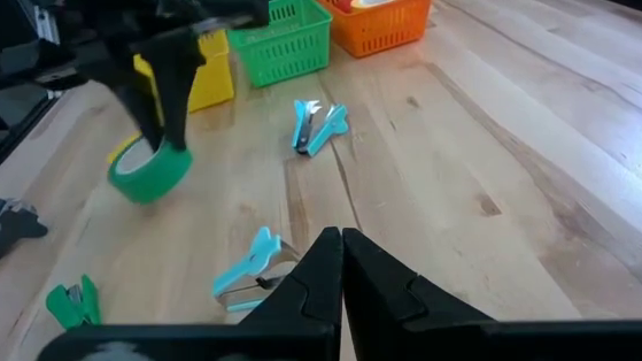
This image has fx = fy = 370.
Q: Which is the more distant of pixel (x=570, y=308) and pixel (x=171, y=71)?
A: pixel (x=171, y=71)
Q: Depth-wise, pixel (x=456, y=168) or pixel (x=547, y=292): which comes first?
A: pixel (x=547, y=292)
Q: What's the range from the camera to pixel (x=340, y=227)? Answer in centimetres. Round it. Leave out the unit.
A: 24
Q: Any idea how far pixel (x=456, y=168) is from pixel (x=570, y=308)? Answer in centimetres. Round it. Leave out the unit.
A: 11
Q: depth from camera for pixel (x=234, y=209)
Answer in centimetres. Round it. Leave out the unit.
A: 28
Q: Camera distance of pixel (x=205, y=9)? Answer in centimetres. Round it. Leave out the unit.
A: 24
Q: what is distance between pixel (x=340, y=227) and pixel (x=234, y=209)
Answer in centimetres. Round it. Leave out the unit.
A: 8
